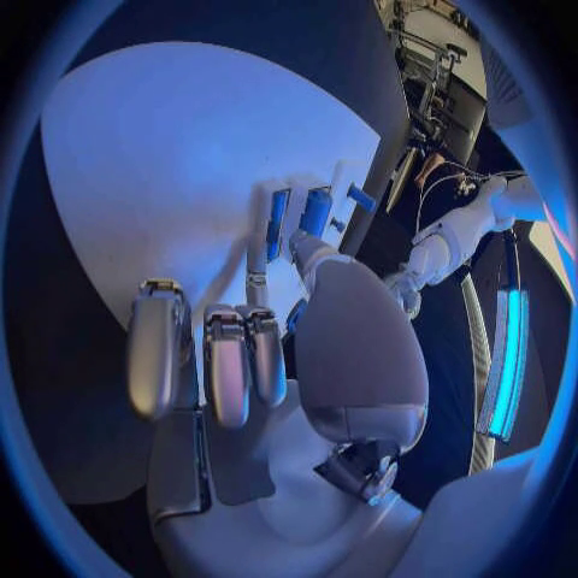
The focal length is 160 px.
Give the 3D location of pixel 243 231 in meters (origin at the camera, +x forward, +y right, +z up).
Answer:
(0.120, -0.032, 0.035)

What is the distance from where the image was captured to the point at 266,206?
4.65 inches

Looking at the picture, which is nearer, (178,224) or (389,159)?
(178,224)

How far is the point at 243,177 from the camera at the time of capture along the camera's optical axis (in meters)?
0.093

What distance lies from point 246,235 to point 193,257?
0.145 ft

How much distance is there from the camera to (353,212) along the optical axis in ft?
1.077

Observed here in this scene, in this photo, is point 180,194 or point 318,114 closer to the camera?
point 180,194

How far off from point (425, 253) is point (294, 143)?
0.350 metres

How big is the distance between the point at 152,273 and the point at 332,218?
0.224 metres

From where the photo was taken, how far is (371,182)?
1.052 feet

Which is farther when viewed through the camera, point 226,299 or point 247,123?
point 226,299

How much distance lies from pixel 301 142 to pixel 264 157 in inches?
1.54

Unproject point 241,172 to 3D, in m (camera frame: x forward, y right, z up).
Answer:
(0.090, -0.027, 0.059)

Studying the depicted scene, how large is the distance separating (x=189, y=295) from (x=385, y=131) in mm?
402

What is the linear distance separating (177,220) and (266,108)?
2.97 inches

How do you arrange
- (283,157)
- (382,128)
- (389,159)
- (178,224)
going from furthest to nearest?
1. (389,159)
2. (382,128)
3. (283,157)
4. (178,224)

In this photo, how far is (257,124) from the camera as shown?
0.078 meters

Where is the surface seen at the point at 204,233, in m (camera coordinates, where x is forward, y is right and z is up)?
(0.093, -0.051, 0.028)

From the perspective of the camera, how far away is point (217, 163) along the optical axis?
75mm

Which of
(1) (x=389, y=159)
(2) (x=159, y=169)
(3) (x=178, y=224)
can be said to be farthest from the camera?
(1) (x=389, y=159)

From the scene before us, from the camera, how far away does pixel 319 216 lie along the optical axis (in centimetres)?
13.3

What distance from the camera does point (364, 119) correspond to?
15.5cm

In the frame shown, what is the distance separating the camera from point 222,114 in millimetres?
61
